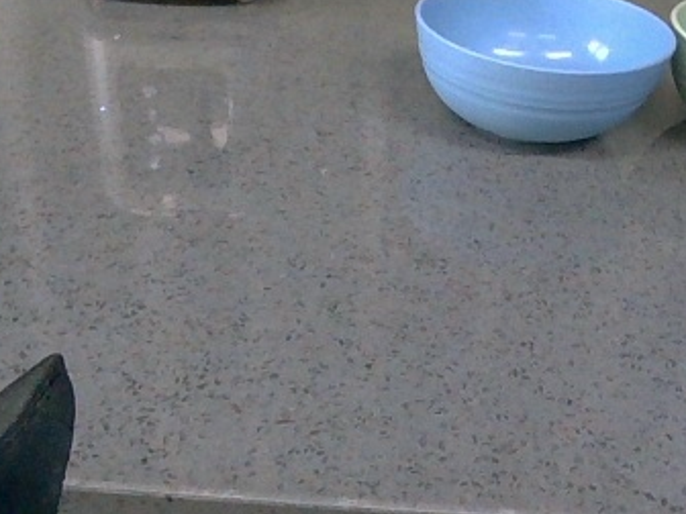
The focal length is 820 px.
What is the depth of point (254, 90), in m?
0.470
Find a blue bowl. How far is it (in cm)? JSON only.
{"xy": [517, 45], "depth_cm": 47.6}
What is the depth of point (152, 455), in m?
0.246
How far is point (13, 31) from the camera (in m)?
0.534
